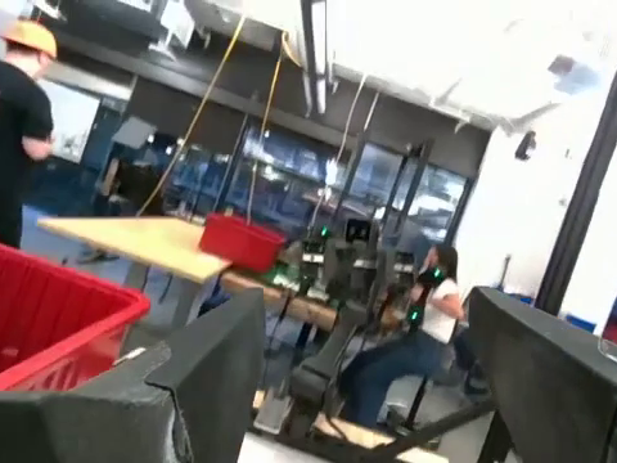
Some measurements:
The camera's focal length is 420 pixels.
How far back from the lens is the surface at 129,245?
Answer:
It's 2.075 m away.
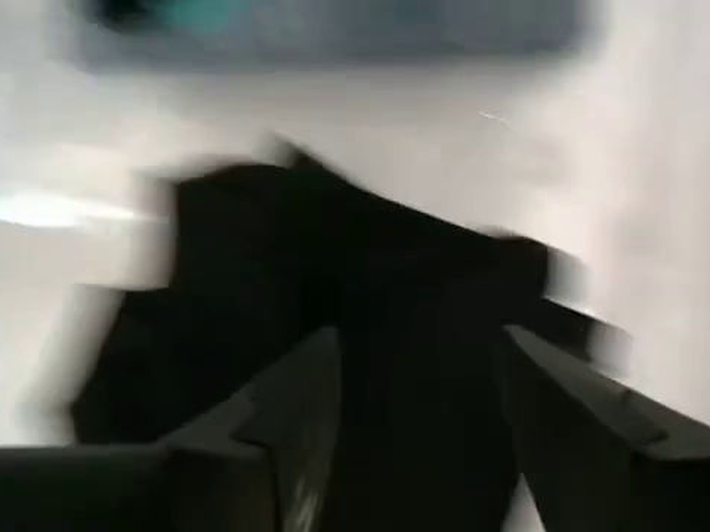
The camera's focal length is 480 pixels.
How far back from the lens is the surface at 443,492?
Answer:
It's 0.198 m away.
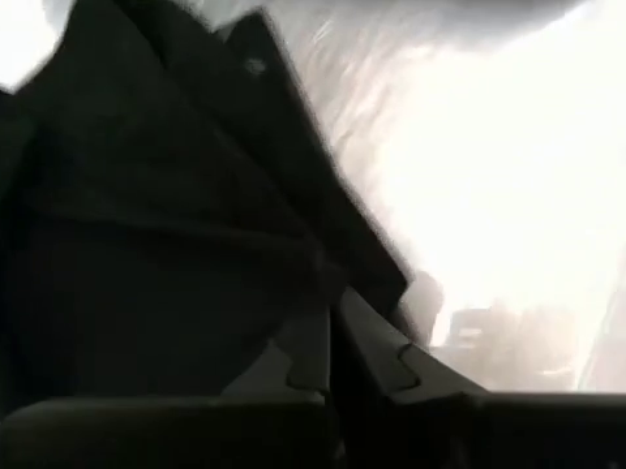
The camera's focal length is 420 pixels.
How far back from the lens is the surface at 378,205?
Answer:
It's 0.147 m away.
